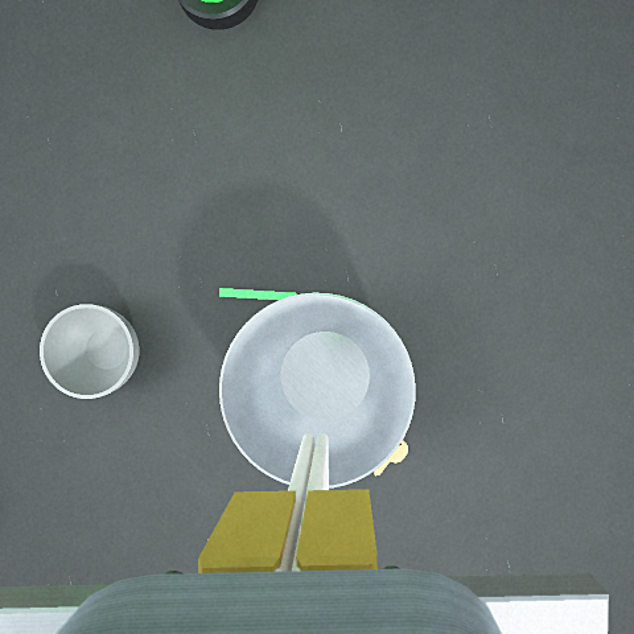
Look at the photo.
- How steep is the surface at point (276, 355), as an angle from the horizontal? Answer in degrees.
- About 45°
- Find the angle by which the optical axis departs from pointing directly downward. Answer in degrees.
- About 6°
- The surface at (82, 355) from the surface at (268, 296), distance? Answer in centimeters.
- About 21 centimetres
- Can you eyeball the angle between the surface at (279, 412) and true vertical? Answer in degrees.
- About 41°
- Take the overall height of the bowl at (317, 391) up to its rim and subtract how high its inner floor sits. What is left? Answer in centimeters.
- About 9 centimetres
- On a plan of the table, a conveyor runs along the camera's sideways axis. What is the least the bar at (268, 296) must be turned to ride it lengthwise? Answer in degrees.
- About 4°
